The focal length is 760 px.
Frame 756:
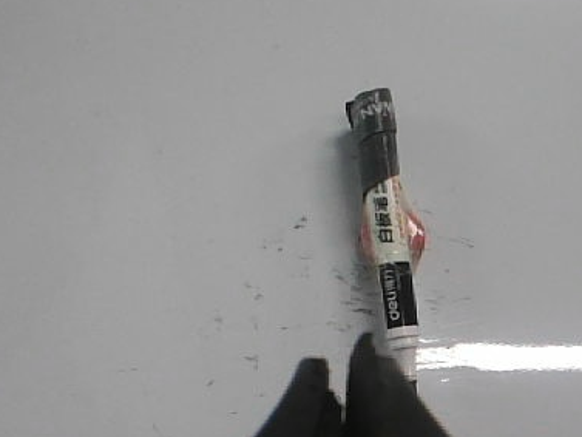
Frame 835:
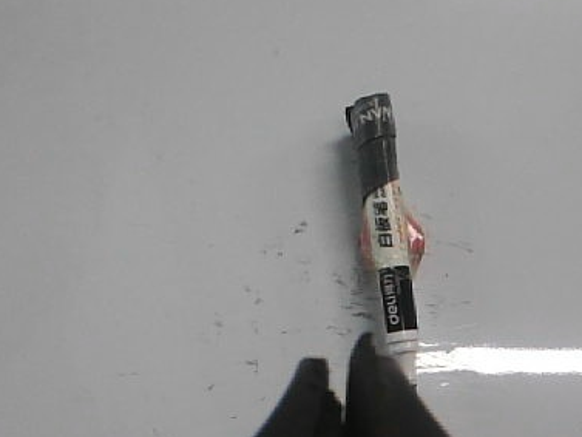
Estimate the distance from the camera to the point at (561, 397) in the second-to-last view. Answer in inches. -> The camera is 12.8in from the point at (561, 397) in the second-to-last view.
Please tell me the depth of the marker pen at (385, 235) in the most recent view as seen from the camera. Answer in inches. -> Roughly 12.8in.
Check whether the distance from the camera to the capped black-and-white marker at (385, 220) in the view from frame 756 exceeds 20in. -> no
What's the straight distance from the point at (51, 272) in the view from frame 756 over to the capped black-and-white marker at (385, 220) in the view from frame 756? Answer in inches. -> That's roughly 6.1in.
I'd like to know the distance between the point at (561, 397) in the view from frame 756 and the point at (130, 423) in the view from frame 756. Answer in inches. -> About 7.5in apart.
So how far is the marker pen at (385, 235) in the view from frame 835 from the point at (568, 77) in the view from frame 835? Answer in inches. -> approx 4.9in
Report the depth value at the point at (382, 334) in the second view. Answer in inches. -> The camera is 13.4in from the point at (382, 334) in the second view.
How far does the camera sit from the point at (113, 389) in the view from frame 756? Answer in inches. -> That's 13.5in.
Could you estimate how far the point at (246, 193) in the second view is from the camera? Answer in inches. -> Close to 14.2in.
